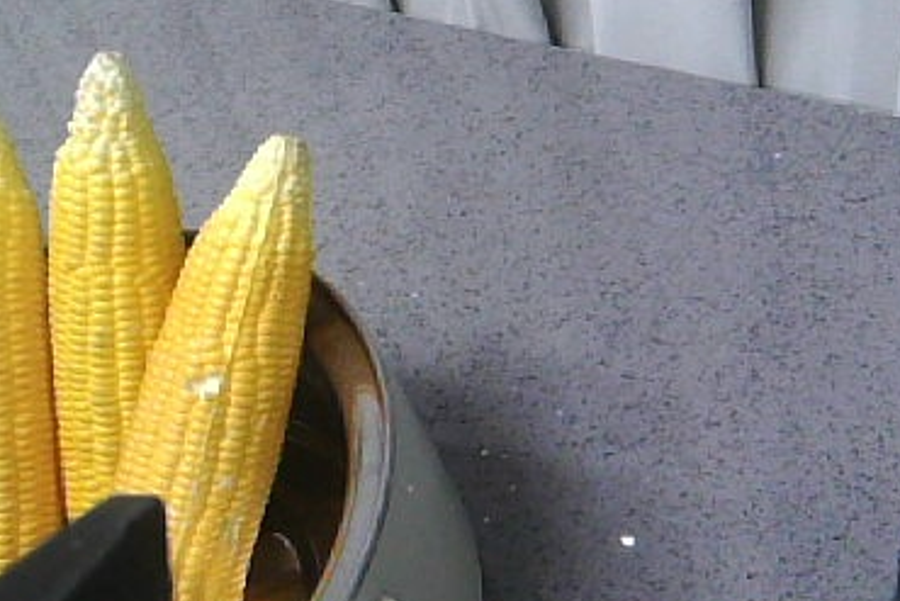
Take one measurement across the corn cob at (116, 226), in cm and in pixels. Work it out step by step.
True size ≈ 13.9 cm
Edge pixels: (116, 54), (116, 468)
Apparent size = 468 - 54 = 414 px
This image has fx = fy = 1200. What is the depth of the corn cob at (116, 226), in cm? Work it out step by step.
Depth = focal length × true size / apparent size = 1200 × 13.9 / 414 = 40.3 cm
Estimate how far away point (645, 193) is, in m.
0.615
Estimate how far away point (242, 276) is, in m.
0.379
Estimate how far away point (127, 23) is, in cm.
81.2
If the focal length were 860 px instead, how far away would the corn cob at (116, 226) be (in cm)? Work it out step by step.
Depth = focal length × true size / apparent size = 860 × 13.9 / 414 = 28.9 cm
